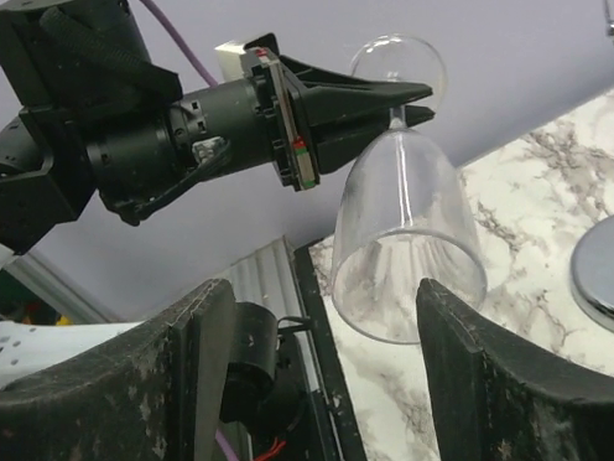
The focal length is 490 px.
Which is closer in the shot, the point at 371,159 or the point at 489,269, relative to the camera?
the point at 371,159

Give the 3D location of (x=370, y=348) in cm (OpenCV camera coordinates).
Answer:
(6.8, 12.6, 51.5)

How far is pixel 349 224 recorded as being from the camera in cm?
19.0

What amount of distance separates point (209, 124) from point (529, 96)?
1.796ft

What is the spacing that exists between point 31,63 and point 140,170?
0.076 meters

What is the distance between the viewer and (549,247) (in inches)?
19.47

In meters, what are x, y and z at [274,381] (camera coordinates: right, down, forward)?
(-0.029, 0.134, 0.435)

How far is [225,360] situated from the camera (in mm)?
146

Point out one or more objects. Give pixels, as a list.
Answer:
- bowl [406,238]

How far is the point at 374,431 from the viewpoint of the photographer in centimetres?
44.5

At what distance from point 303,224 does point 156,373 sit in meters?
0.644

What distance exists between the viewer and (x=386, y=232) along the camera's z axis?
0.543 feet

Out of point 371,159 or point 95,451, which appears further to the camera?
point 371,159

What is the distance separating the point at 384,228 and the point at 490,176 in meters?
0.502

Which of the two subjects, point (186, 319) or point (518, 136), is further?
point (518, 136)

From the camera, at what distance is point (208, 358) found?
0.126 meters

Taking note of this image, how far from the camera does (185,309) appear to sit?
0.118 meters

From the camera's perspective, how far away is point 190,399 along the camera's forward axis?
0.366 ft
